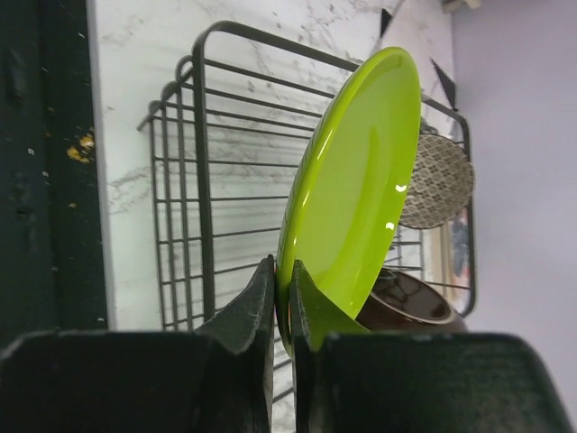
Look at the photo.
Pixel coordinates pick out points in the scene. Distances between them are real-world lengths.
Operator: How distant is point (81, 208) from point (400, 79)?
Robot: 21.7 cm
Operator: Which sits in front relative to the camera, point (95, 169) or point (169, 39)?
Robot: Point (95, 169)
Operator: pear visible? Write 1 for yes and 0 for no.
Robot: 0
Operator: Are the camera and the lime green plate seen at (356, 180) less than 10 cm apart? Write 1 for yes and 0 for no. If it isn't there, say "missing".
Robot: 0
